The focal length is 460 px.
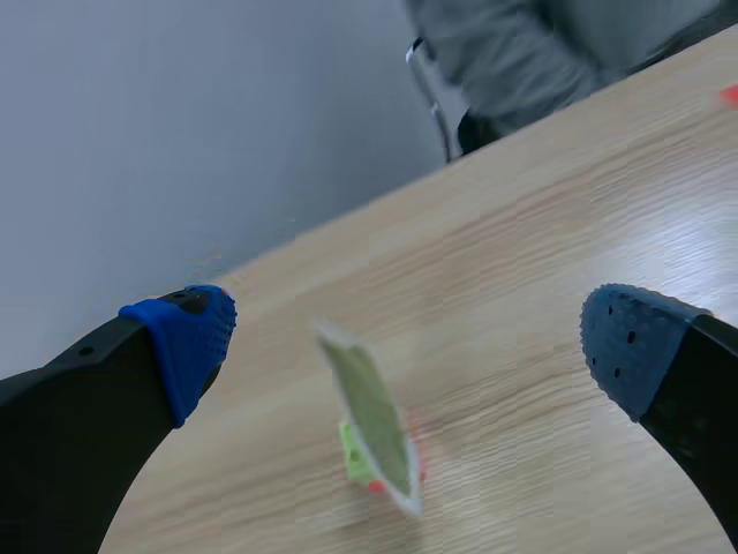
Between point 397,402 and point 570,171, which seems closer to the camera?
point 397,402

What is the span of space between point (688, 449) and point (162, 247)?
0.774 meters

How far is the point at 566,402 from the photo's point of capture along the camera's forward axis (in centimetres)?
25.6

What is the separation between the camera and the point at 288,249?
0.452 meters

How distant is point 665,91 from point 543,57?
17.4 cm

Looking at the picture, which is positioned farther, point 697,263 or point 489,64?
point 489,64

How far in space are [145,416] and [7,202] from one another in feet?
2.325

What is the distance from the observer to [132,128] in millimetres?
618

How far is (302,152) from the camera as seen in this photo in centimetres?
73.8

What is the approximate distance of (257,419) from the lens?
348mm

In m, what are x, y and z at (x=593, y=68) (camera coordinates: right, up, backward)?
(0.241, 0.237, -0.490)

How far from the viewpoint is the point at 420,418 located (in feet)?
0.950

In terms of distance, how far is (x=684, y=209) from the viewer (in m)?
0.291

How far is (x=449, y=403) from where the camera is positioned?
0.941 ft

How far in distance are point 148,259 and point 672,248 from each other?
0.721 meters

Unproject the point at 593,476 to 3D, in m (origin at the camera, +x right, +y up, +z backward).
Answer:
(0.113, -0.098, -0.230)

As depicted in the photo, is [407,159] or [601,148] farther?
[407,159]
